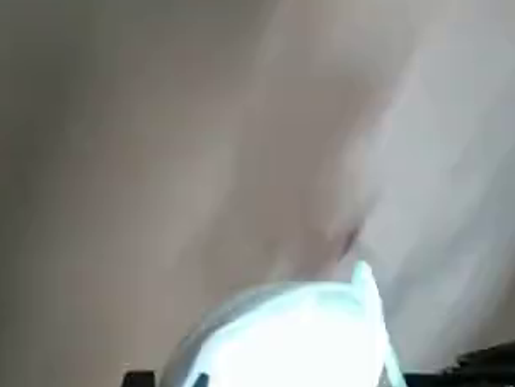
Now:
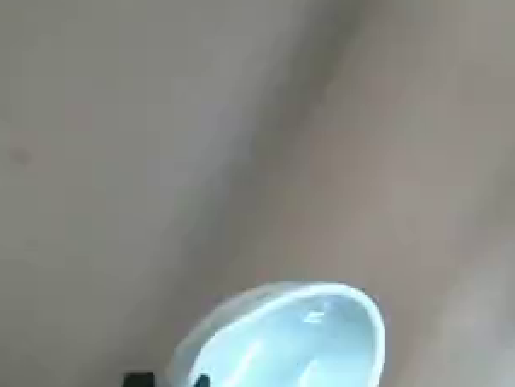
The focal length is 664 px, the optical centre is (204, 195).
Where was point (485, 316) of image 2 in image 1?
[385, 182]
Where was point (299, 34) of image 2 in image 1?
out of view
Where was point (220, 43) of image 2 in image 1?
out of view
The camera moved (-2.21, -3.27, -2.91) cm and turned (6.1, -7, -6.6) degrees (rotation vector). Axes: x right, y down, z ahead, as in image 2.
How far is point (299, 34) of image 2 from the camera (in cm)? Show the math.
In image 1: out of view, so can't triangulate
Depth ≈ 37.0 cm
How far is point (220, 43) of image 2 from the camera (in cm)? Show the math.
In image 1: out of view, so can't triangulate
Depth ≈ 35.7 cm
